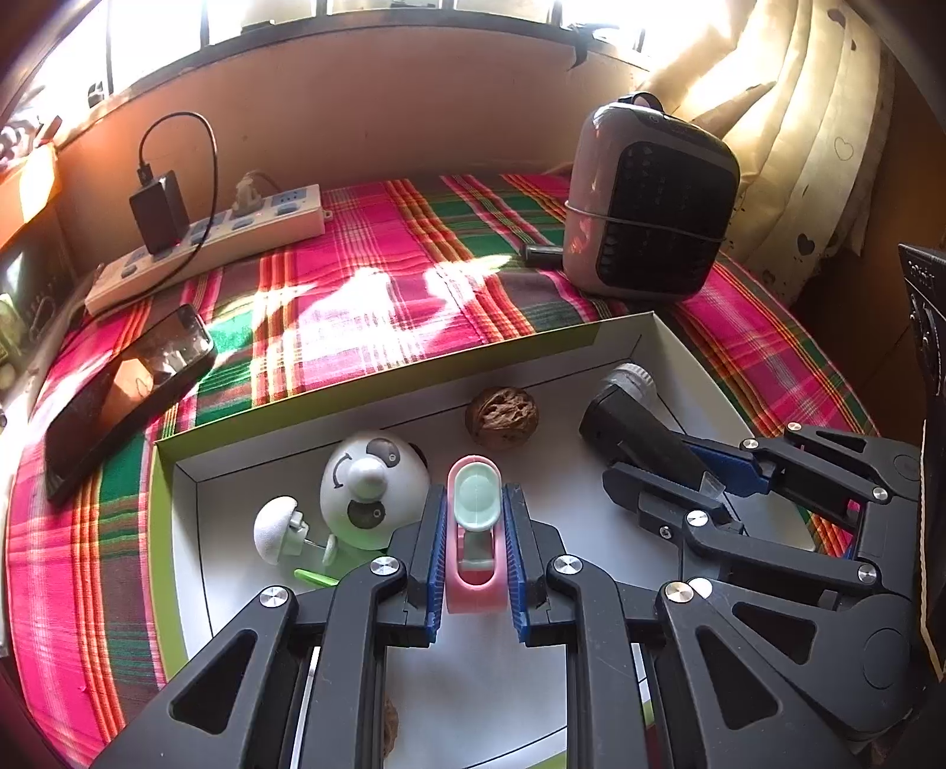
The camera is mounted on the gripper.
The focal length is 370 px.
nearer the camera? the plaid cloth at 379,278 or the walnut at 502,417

walnut

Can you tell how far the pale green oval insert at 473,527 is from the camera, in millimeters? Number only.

100

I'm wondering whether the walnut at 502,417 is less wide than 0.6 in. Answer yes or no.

No.

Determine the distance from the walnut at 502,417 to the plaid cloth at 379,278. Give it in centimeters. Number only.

14.2

